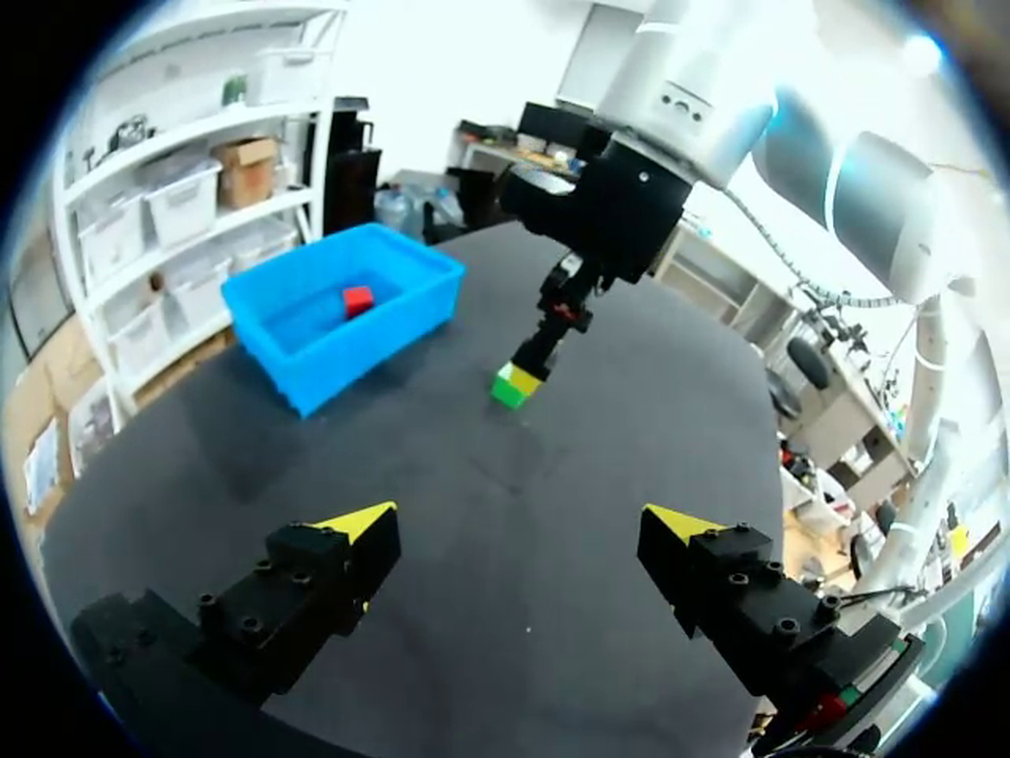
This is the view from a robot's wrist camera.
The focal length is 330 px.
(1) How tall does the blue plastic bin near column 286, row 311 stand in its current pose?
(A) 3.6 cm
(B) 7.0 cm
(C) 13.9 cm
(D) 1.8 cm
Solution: B
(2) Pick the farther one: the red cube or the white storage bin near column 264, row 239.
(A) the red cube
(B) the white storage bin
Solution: B
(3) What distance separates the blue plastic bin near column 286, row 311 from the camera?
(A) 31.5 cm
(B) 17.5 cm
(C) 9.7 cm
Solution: A
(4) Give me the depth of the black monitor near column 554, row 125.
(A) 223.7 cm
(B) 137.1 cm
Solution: A
